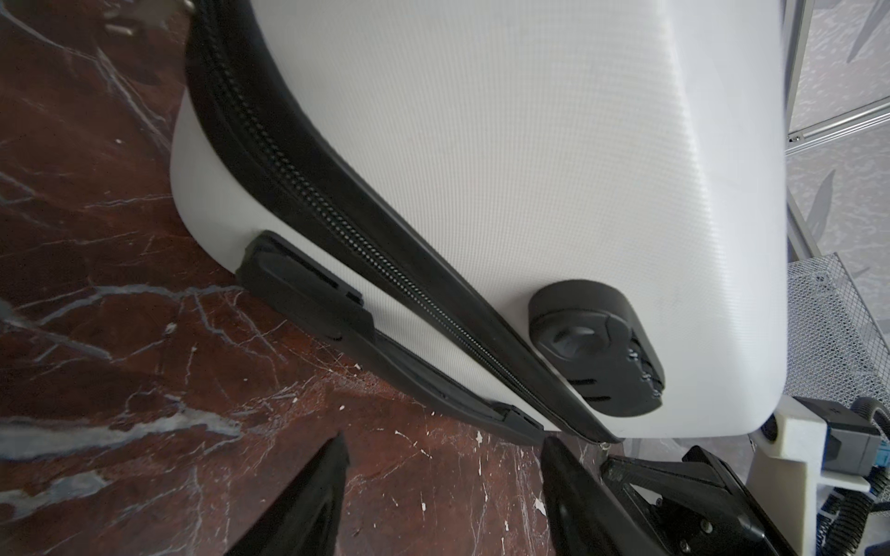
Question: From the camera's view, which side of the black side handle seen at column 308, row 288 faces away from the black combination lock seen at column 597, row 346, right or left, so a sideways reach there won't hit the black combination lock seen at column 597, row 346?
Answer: left

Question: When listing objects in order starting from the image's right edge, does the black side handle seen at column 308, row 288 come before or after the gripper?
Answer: after

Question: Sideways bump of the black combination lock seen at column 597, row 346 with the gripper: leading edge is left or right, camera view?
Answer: right

